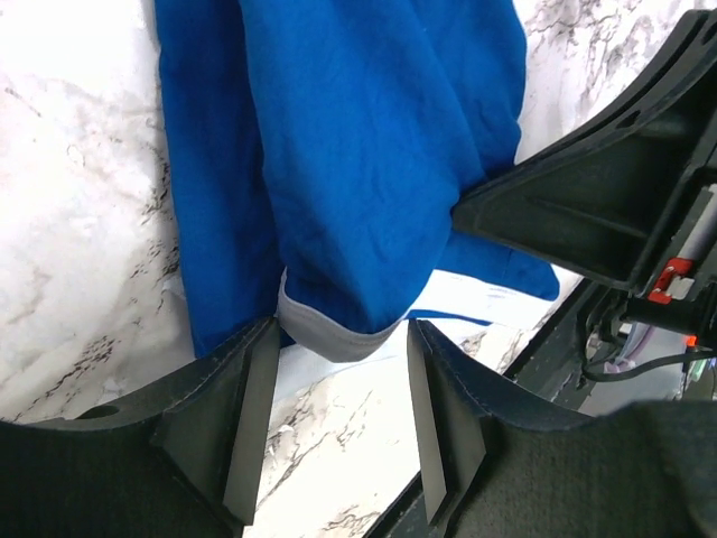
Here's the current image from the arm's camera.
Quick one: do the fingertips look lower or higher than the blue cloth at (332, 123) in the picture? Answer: lower
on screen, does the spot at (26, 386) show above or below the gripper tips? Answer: below
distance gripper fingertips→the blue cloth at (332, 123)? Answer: 0.067 meters
